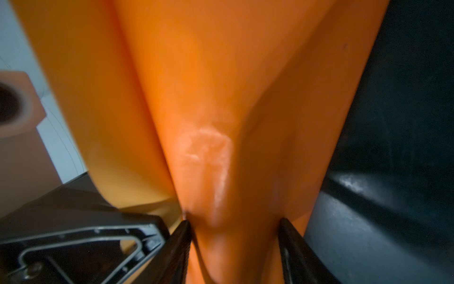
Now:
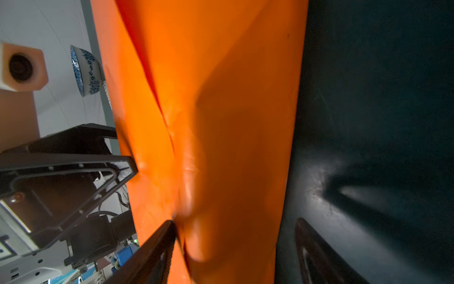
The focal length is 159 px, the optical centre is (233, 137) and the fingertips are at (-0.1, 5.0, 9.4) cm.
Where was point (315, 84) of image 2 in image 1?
[372, 98]
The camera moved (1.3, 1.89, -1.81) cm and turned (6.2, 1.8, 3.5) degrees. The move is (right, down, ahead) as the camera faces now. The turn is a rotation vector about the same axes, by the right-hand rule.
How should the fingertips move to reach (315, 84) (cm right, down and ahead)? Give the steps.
In image 1: (372, 98)
Lens distortion: small
Corrected for the turn = (372, 98) rotated by (-6.2, -1.8, -3.5) degrees = (358, 109)
Parallax in x = 358 − 315 = 43 px
Pixels from centre = 358 − 233 = 125 px
Depth = (focal length × move right − pixels from centre × move ahead) / parallax = (159 × 1.3 − 125 × (-1.81)) / 43 = (206.7 − (-226.25)) / 43 = 432.95 / 43 = 10.1 cm
Right of the camera ≈ 5.2 cm
Down from the camera ≈ -3.1 cm
Offset = (right, down, depth) − fingertips = (5.2, -3.1, 10.1) − (-0.1, 5.0, 9.4) = (5.3, -8.1, 0.7) cm
Would the fingertips close on that exact spot? no
